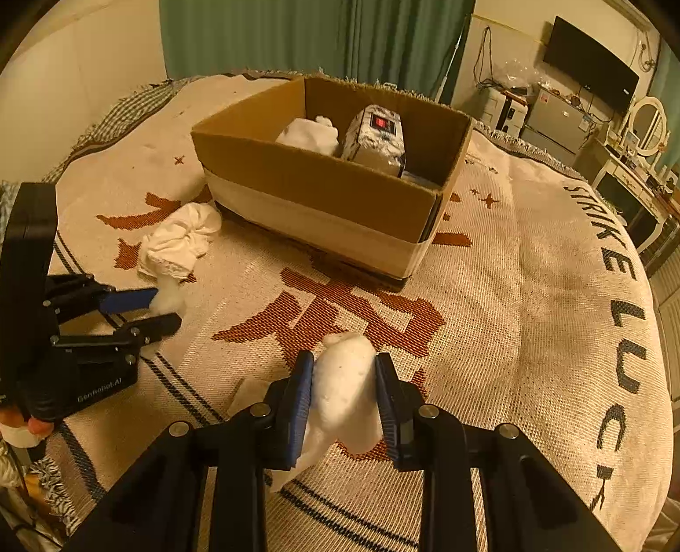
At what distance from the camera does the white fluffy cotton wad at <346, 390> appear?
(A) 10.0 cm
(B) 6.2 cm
A
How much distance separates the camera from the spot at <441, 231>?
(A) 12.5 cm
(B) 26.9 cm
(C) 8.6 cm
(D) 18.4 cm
B
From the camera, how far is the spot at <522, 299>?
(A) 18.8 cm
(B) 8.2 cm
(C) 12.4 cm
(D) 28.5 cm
A
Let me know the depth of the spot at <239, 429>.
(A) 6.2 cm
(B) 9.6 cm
A
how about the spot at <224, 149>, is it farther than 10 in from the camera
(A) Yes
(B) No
B
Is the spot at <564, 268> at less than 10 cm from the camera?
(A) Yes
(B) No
B
